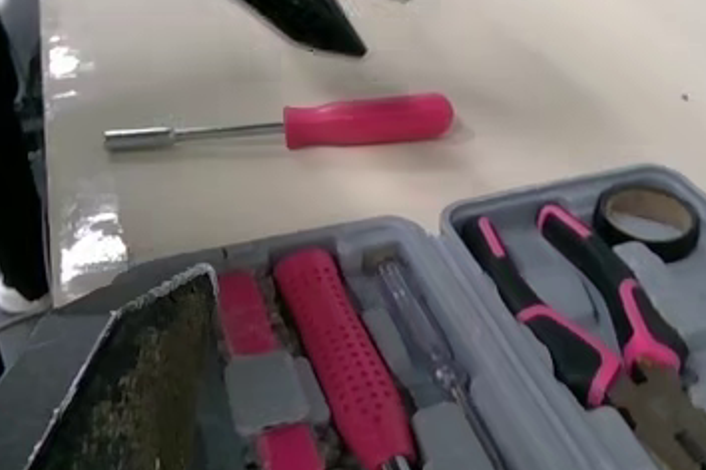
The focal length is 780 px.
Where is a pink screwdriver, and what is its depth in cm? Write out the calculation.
Pixel: (401, 116)
Edge pixels: (106, 145), (454, 114)
Size in the image = √((454 - 106)² + (145 - 114)²) = 349 px
Actual size ≈ 17.6 cm
Distance = focal length · actual size / size in the image = 780 · 17.6 / 349 = 39.3 cm
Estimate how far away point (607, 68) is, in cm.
46.9
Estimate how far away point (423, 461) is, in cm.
23.5
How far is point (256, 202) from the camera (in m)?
0.354
